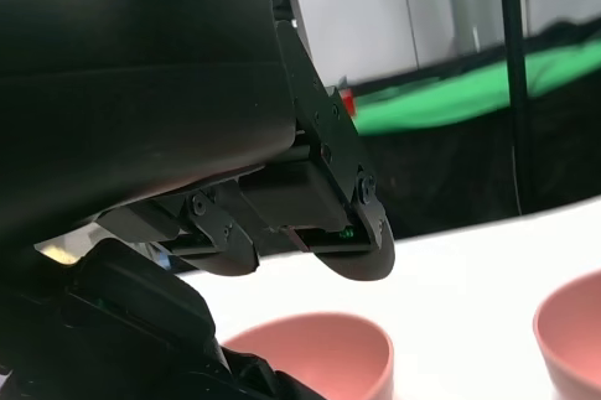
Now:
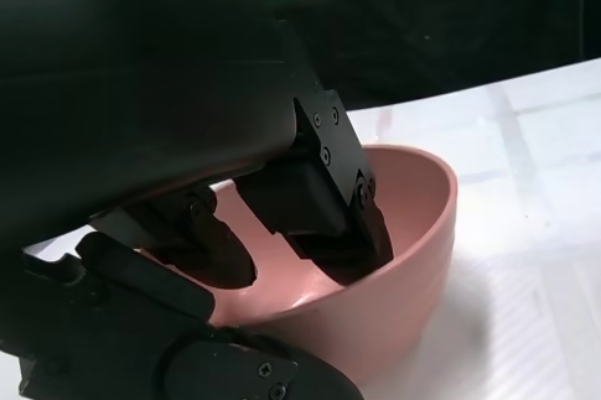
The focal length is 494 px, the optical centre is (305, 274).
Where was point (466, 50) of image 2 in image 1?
[425, 194]
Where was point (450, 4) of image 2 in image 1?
[410, 159]
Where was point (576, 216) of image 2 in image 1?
[488, 355]
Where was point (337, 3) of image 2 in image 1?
hidden
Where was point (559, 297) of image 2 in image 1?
out of view
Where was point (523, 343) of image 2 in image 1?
out of view
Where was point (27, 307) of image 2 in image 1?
on the gripper
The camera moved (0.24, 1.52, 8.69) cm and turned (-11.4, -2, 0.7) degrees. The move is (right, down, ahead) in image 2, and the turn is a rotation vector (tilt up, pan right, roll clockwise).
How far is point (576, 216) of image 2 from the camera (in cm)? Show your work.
In image 1: (488, 355)
Lens distortion: small
Corrected for the turn = (488, 355) rotated by (11.4, 2, -0.7) degrees = (506, 254)
Parallax in x = 506 - 576 = -70 px
Pixels from centre = 506 - 305 = 201 px
Depth = (focal length * move right - pixels from centre * move ahead) / parallax = (494 * 0.24 - 201 * 8.69) / (-70) = (118.56 - 1746.69) / (-70) = -1628.13 / (-70) = 23.3 cm
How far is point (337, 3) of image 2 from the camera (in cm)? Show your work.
In image 1: hidden, so can't triangulate
Depth ~ 64.1 cm
